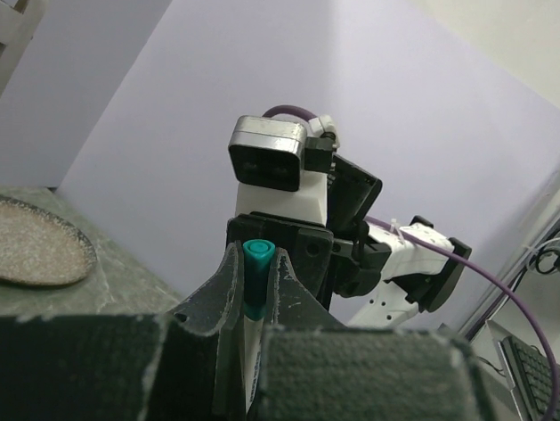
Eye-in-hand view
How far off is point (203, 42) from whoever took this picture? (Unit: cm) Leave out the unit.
85.4
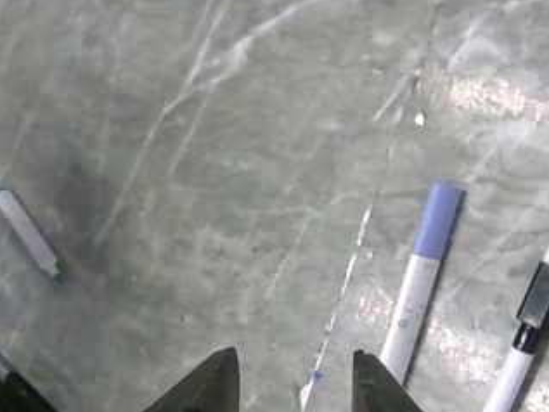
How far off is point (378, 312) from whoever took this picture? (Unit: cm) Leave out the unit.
29.3
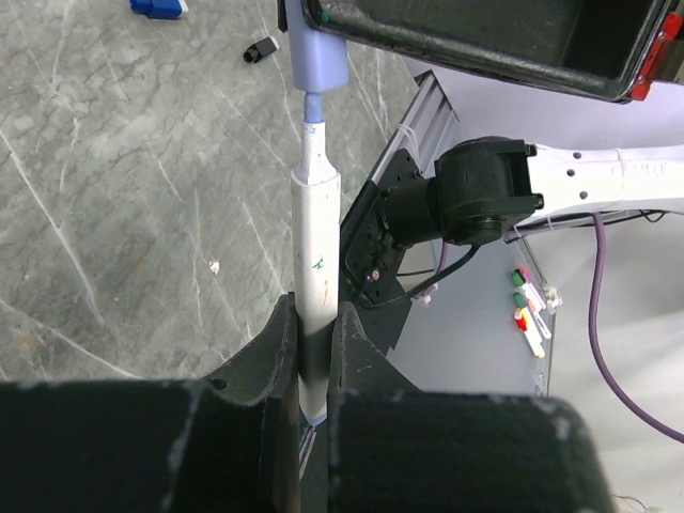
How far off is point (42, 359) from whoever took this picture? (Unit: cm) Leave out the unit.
21.0
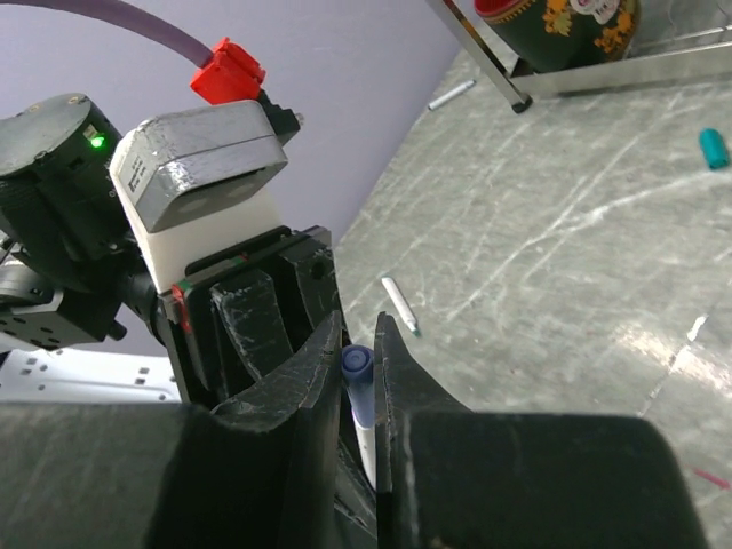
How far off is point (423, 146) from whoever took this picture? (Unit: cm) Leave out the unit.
64.3
